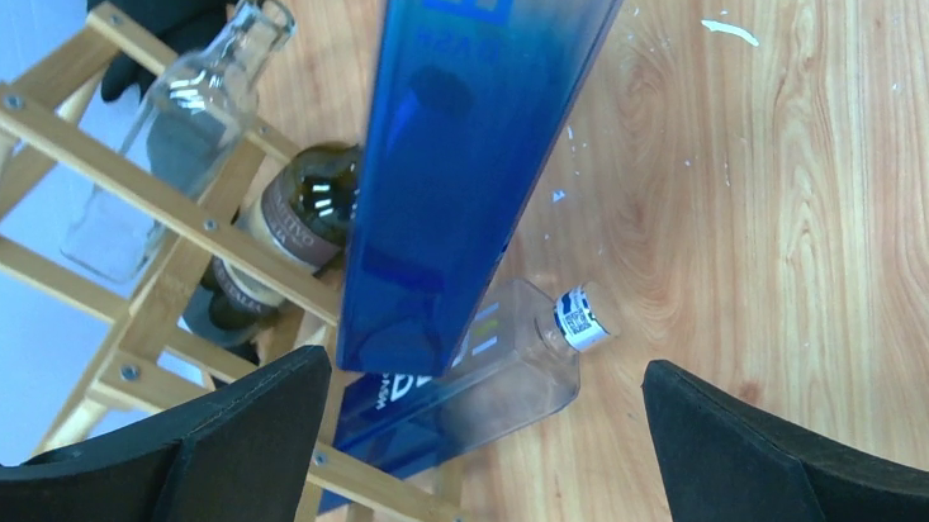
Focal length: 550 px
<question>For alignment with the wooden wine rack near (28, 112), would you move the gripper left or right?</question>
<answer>Left.</answer>
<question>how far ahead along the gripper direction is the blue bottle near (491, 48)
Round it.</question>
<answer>6 cm.</answer>
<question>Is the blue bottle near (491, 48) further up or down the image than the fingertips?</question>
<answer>Up.</answer>
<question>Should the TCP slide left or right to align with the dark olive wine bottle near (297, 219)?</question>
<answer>Left.</answer>
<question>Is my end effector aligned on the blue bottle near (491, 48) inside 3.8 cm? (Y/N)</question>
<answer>N.</answer>
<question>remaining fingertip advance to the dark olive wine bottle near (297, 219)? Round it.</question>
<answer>17 cm.</answer>
